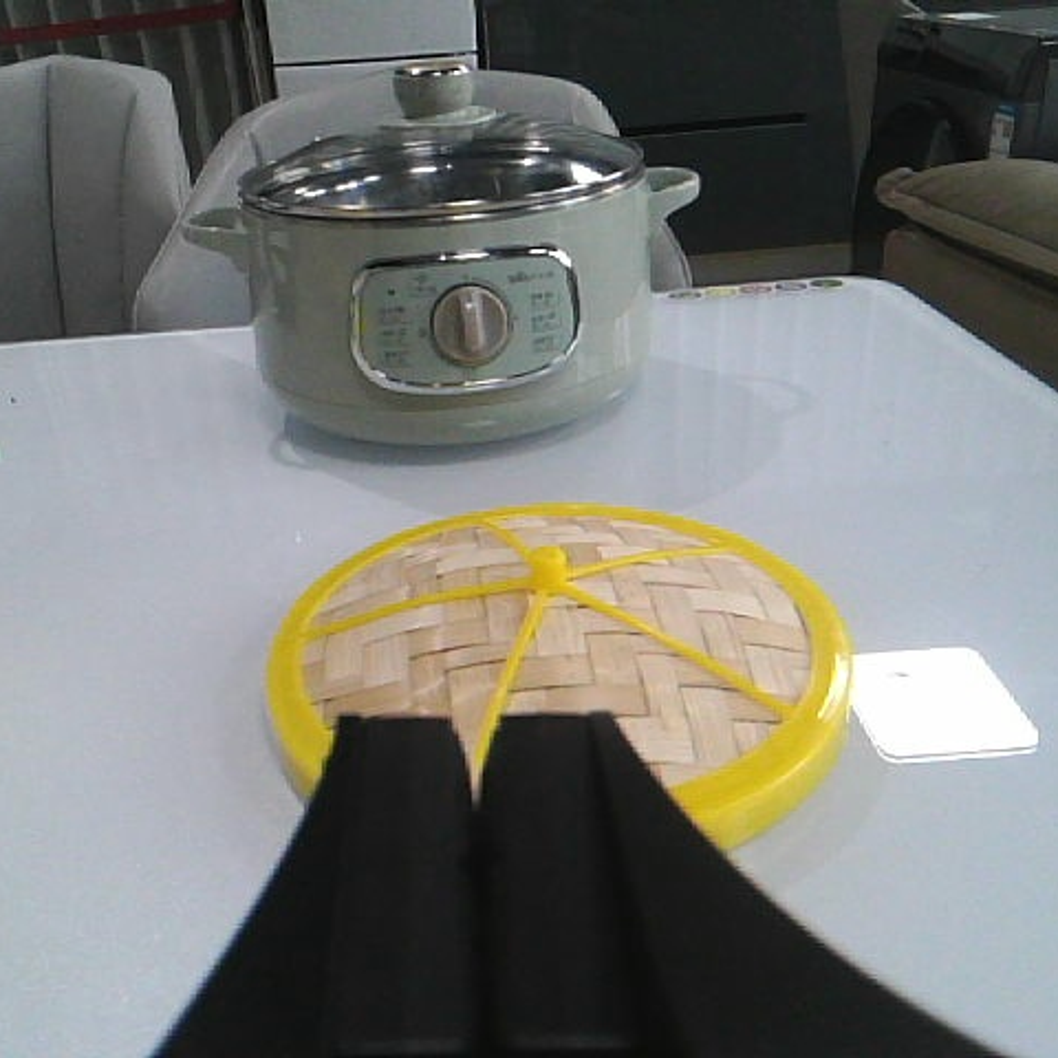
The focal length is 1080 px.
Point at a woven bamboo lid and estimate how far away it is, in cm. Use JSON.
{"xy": [651, 618], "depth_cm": 39.8}
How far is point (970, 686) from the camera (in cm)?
40.7
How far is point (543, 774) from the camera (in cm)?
10.5
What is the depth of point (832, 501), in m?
0.544
